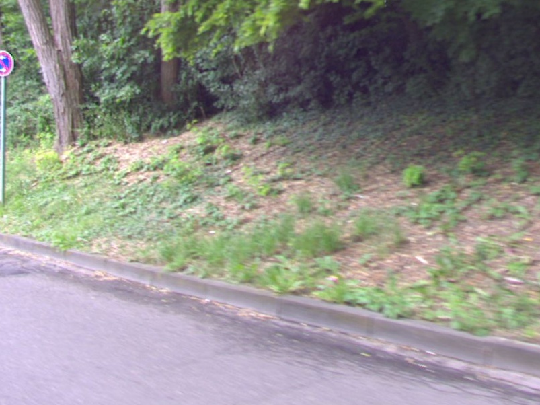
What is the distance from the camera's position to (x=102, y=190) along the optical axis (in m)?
11.0

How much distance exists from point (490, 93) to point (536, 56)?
80 cm

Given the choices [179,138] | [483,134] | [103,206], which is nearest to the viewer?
[483,134]

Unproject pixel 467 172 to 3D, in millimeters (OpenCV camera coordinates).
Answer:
(2181, -314, 7235)

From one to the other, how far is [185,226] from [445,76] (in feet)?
16.0

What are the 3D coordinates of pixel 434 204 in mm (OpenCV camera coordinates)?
(1659, 16, 6678)

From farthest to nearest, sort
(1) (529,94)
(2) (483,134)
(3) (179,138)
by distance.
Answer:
(3) (179,138), (1) (529,94), (2) (483,134)

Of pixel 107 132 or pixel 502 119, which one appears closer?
pixel 502 119

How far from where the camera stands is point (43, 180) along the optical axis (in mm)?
12554

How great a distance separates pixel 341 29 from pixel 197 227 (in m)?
5.77

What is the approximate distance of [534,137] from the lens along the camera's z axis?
296 inches

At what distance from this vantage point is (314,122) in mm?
10953

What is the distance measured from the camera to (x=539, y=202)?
6.16 metres

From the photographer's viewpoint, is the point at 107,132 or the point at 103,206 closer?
the point at 103,206

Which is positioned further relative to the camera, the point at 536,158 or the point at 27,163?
the point at 27,163

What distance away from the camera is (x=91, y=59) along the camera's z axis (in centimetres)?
1484

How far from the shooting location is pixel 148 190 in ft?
33.4

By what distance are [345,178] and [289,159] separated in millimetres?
1638

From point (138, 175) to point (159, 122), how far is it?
244cm

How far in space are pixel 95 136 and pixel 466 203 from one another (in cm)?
920

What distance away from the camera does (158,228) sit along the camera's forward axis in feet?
28.2

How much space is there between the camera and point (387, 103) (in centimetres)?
1050

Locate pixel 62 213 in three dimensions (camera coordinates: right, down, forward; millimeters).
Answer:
(-3099, 132, 10514)
